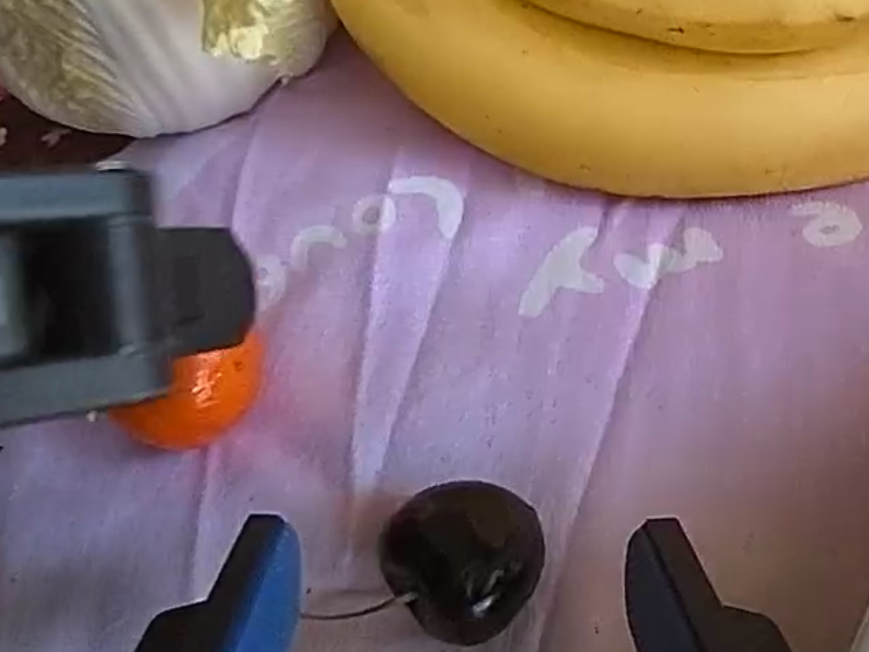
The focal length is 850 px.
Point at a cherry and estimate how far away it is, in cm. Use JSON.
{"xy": [460, 562], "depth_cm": 13.6}
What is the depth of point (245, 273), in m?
0.138
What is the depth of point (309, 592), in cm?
15.4
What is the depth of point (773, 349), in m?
0.161
